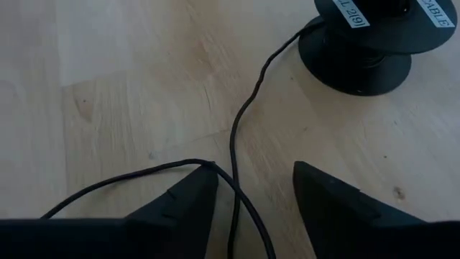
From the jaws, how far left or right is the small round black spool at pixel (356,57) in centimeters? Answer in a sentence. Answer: I'd say 5.9 centimetres right.
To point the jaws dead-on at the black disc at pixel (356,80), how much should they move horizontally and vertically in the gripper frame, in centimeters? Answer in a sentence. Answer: You'd move 6.1 centimetres right and 3.6 centimetres up.
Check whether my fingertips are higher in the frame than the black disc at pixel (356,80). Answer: No.
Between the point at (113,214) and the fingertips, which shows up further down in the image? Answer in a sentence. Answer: In the image, the point at (113,214) appears further down.
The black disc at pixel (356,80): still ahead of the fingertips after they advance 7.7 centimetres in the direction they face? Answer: No
